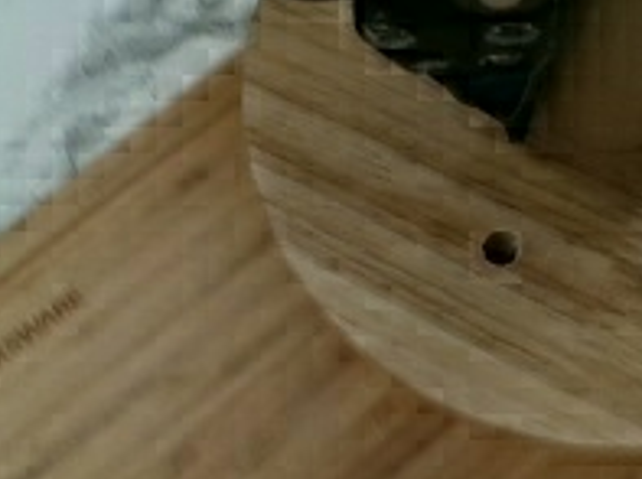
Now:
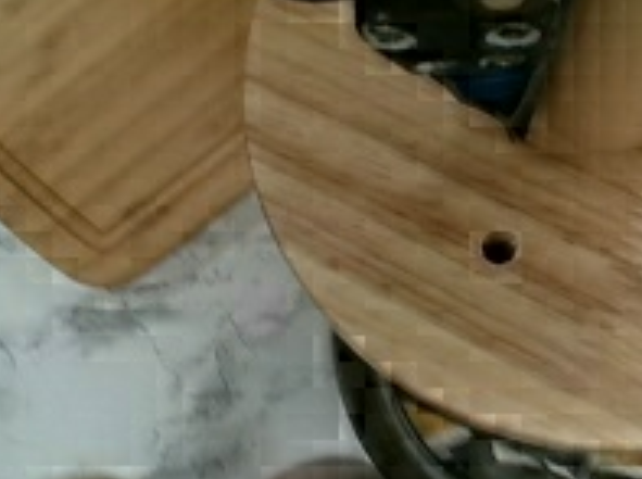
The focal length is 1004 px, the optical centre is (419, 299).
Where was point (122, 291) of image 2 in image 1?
out of view
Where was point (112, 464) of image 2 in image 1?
out of view
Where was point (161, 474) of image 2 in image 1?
out of view
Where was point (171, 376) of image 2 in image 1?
out of view
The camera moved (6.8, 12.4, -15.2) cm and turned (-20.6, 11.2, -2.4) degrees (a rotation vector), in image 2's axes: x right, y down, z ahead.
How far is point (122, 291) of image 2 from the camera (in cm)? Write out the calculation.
Match in image 1: out of view, so can't triangulate
Estimated depth: about 46.4 cm
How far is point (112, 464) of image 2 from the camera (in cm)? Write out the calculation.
Match in image 1: out of view, so can't triangulate
Estimated depth: about 46.5 cm
